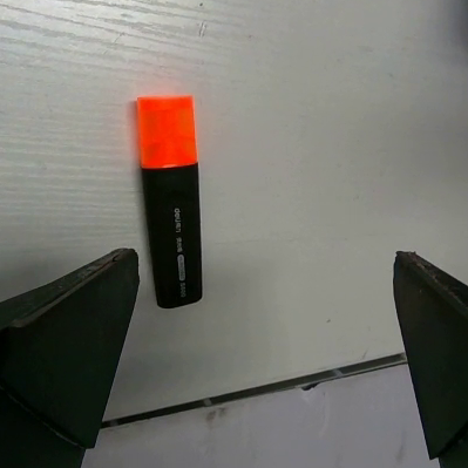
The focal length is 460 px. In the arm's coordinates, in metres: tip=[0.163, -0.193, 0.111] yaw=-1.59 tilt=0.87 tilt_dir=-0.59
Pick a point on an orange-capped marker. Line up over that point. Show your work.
Orange-capped marker: at (169, 199)
Where the gripper would land: (173, 216)
Offset right in the picture ≈ -0.002 m
Offset up in the picture ≈ 0.009 m
Picture right, in the arm's axes = (cos(yaw), sin(yaw)) = (cos(-1.59), sin(-1.59)) = (-0.019, -1.000)
Picture up, in the arm's axes = (-sin(yaw), cos(yaw)) = (1.000, -0.019)
Move = offset right × picture right + offset up × picture up = -0.002 × (-0.019, -1.000) + 0.009 × (1.000, -0.019) = (0.009, 0.002) m
Target = tip + move = (0.163, -0.193) + (0.009, 0.002) = (0.172, -0.191) m
Distance to move = √(0.009² + 0.002²) = 0.009 m
Lined up to begin with (within 0.02 m)? 0.009 < 0.02, so yes
